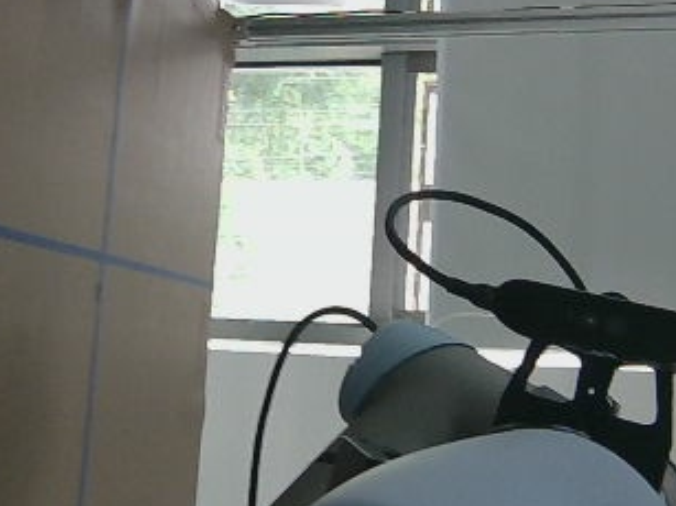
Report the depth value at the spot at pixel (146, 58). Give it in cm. 120.4
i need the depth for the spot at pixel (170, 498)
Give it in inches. 53.3
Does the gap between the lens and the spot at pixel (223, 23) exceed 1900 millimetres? Nope
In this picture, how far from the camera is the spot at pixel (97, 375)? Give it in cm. 111.0
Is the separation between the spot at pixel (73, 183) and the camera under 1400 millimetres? Yep
